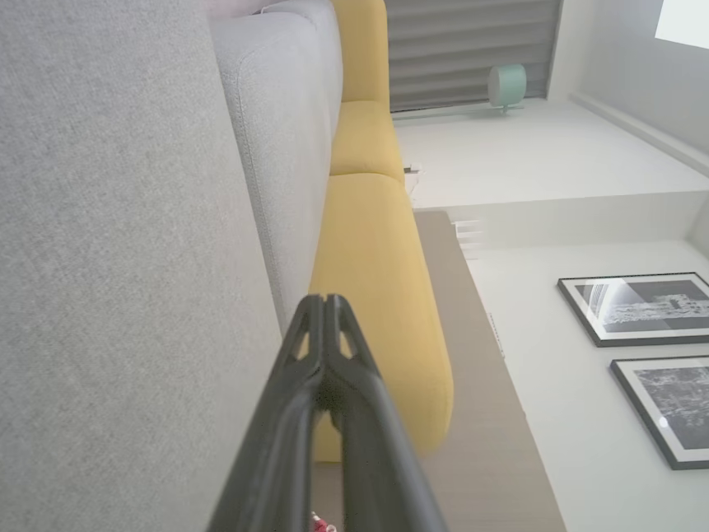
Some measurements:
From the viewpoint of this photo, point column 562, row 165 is 2.417 m away.
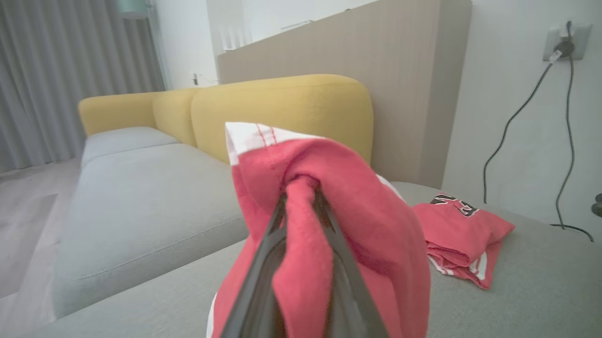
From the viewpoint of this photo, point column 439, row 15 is 0.581 m away.
